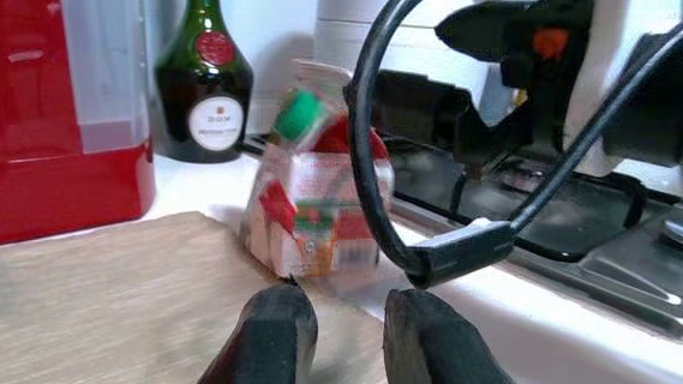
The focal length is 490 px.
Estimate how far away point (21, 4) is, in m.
0.266
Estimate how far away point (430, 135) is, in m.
0.205
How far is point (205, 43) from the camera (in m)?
0.465
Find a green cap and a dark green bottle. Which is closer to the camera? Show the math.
Green cap: pixel (300, 115), depth ≈ 26.5 cm
Dark green bottle: pixel (204, 76), depth ≈ 46.6 cm
Compare the depths: 26.5 < 46.6
Closer to the camera: green cap
